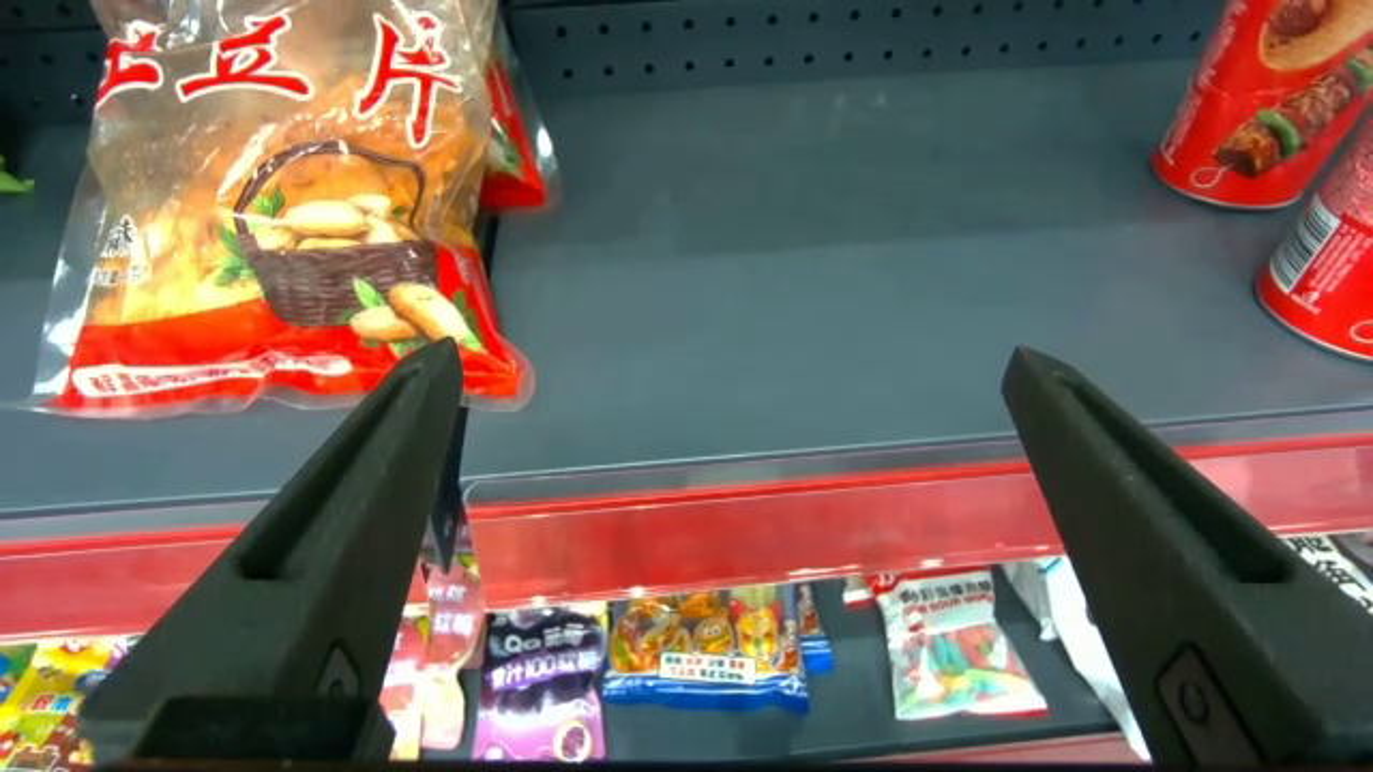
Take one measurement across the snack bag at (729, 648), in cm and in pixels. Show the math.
Real span: about 14.6 cm
Opposite edges: (612, 648), (799, 648)
Span in pixels = 799 - 612 = 187 px
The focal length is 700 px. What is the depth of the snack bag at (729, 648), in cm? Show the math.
Depth = focal length * real span / span in pixels = 700 * 14.6 / 187 = 54.7 cm
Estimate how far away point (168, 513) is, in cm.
22.4
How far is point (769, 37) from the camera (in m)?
0.410
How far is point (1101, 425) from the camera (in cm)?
10.6
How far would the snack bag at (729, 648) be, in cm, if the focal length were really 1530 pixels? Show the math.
Depth = focal length * real span / span in pixels = 1530 * 14.6 / 187 = 119.5 cm
